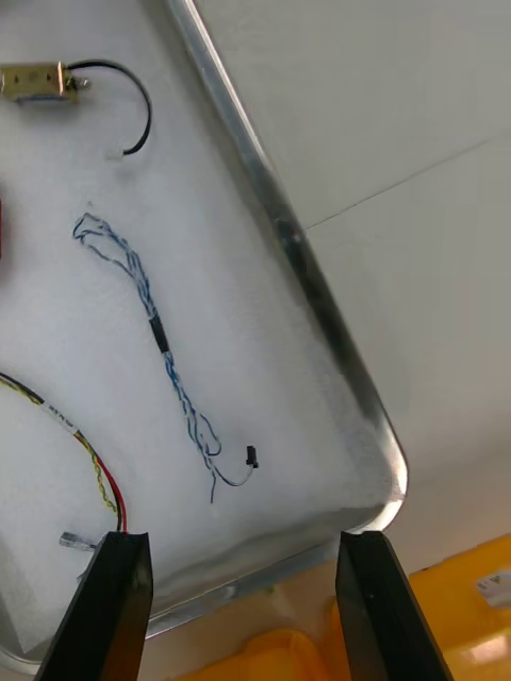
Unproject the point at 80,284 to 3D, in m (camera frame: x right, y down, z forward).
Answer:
(-0.090, -0.030, 0.226)

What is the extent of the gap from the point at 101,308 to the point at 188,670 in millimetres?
243

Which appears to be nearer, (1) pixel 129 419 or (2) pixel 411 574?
(1) pixel 129 419

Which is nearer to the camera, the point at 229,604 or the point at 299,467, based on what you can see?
the point at 299,467

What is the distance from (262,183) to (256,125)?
31 millimetres

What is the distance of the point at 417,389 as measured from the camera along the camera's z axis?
0.24m

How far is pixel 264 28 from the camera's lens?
20.9 cm

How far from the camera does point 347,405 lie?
240 mm

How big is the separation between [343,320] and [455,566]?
0.558 feet

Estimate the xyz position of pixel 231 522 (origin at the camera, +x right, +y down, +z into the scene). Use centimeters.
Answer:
(-0.9, 10.8, 24.8)

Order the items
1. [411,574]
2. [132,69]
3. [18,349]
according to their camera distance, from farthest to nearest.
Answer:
[411,574] > [18,349] > [132,69]

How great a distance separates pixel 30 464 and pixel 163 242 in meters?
0.15

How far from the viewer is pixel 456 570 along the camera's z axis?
0.25 meters

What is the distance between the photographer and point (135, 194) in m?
0.22

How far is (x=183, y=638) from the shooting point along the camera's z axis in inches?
10.57

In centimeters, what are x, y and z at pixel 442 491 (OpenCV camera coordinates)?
(11.9, 9.2, 25.3)

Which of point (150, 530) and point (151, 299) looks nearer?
point (151, 299)

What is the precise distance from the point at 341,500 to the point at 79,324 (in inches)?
7.12

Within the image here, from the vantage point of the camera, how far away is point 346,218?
22.5 cm

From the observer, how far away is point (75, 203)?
21.9 cm

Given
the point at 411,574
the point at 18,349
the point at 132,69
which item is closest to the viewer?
the point at 132,69

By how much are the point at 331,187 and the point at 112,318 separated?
0.14 meters

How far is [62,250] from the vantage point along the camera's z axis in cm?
22.3
